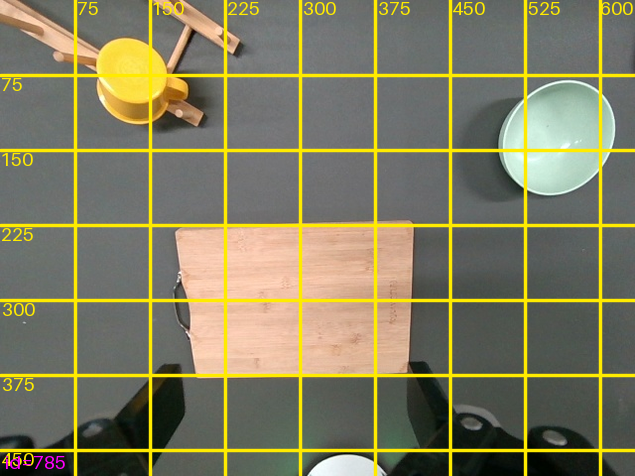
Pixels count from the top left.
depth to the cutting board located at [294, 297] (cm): 56
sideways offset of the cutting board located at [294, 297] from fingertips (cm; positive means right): -3
